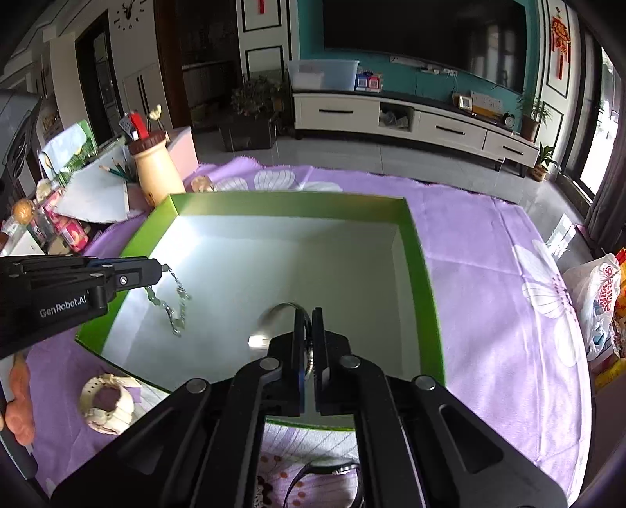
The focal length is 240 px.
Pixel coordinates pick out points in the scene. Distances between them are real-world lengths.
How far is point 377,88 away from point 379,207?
5.353ft

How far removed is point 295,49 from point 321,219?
74.92 inches

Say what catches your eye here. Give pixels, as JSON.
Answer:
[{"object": "cream bracelet", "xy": [106, 403]}, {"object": "clear bangle", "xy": [274, 313]}, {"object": "watch", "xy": [325, 475]}]

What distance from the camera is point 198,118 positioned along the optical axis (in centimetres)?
241.8

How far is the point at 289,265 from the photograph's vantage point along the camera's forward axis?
0.862 feet

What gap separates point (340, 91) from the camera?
4.449 feet

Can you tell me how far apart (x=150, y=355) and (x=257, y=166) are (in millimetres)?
375

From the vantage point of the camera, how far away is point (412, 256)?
0.193 m

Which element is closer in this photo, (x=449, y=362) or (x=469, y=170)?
(x=449, y=362)

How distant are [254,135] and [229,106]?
71.98 inches

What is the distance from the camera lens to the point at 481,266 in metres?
0.251

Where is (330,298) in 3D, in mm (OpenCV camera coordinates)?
(20, 43, 232)

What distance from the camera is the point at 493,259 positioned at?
0.845 ft

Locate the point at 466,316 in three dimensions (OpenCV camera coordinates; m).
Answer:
(0.165, 0.065, 0.207)

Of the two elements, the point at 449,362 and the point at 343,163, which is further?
the point at 343,163

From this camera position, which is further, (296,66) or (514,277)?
(296,66)

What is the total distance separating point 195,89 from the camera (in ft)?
7.424

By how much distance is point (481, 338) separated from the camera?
187 millimetres
